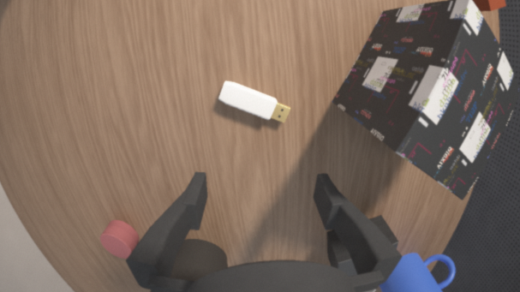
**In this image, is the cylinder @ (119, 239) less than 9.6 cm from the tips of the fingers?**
no

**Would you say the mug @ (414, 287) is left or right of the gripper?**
right

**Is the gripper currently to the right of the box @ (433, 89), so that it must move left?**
no

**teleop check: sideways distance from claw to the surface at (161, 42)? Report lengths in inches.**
left: 3 in

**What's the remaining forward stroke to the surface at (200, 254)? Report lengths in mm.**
16 mm

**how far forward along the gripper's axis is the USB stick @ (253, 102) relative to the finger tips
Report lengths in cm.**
3 cm

